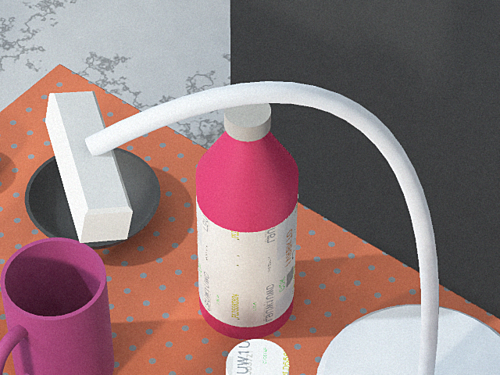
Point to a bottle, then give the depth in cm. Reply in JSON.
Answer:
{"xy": [247, 226], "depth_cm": 108.1}

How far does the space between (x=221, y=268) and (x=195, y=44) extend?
1.185 m

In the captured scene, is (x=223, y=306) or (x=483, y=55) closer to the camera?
(x=223, y=306)

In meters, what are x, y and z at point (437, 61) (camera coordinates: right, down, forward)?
(0.164, -0.110, 1.436)

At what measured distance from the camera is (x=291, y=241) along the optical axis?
3.675 ft

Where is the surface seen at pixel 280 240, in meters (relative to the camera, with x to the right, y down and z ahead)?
(0.021, 0.035, 1.105)

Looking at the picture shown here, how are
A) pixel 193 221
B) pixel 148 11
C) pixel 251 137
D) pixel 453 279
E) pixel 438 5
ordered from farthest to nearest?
1. pixel 148 11
2. pixel 453 279
3. pixel 438 5
4. pixel 193 221
5. pixel 251 137

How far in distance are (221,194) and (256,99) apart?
0.216 m

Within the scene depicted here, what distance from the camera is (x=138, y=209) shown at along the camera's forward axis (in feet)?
4.085

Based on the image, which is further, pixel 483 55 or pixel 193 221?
pixel 483 55

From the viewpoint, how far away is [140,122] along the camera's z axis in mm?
854

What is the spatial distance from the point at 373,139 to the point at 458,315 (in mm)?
290

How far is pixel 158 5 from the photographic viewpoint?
2330 mm

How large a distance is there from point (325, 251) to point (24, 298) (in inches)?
9.21

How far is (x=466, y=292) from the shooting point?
5.307 ft

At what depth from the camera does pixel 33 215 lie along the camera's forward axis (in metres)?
1.218

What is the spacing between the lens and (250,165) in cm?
106.0

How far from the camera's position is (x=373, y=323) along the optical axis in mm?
1162
